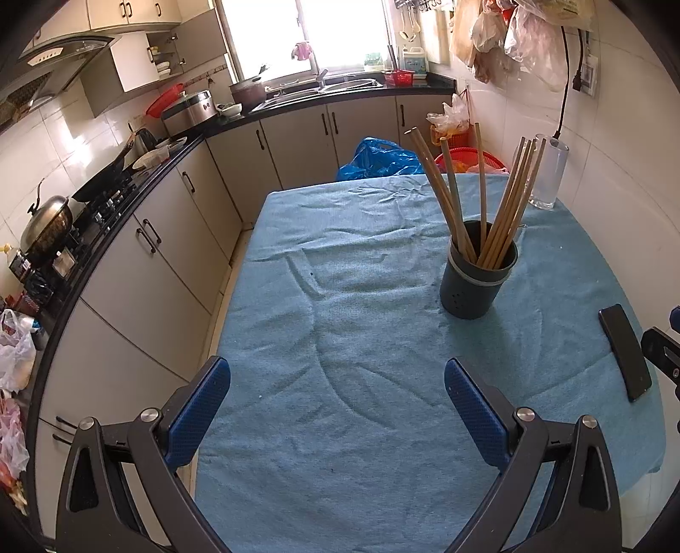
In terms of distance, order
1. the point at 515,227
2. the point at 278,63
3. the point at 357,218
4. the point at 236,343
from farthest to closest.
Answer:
1. the point at 278,63
2. the point at 357,218
3. the point at 236,343
4. the point at 515,227

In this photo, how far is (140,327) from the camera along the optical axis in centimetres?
74.6

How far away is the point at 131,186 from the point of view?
2.840 feet

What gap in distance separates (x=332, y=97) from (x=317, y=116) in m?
0.137

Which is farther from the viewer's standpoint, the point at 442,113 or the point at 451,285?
the point at 442,113

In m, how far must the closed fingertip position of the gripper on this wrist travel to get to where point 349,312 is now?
0.217

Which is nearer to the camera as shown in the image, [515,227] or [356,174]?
[515,227]

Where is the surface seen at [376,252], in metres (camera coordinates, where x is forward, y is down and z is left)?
(0.412, -0.050, -0.061)

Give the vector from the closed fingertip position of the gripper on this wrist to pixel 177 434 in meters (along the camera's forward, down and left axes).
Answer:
(-0.067, 0.015, 0.053)

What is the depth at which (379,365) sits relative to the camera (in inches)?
11.54

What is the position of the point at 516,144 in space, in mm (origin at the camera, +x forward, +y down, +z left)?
(703, -517, -663)

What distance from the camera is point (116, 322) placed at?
62.9 cm

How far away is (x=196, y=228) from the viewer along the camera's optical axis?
1181 millimetres

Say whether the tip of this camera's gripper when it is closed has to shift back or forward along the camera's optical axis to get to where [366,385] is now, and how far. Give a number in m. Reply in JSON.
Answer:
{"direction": "forward", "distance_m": 0.149}

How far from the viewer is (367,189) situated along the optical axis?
53.4 centimetres

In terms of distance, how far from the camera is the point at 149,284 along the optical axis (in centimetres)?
82.1

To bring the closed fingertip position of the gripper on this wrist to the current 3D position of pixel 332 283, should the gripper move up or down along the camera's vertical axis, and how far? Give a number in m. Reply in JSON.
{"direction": "up", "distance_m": 0.036}

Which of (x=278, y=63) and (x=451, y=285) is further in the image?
(x=278, y=63)

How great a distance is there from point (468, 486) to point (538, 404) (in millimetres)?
128

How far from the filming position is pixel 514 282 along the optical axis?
331 mm

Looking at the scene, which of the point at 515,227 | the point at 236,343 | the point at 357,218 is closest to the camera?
the point at 515,227

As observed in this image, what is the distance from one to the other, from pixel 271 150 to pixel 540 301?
147.0 cm

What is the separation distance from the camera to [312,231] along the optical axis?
1.540 ft

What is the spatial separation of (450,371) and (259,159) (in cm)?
157.2

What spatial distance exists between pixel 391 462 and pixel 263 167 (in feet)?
5.154

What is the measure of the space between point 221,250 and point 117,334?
887mm

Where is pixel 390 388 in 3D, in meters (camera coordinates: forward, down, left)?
(0.273, 0.117, -0.058)
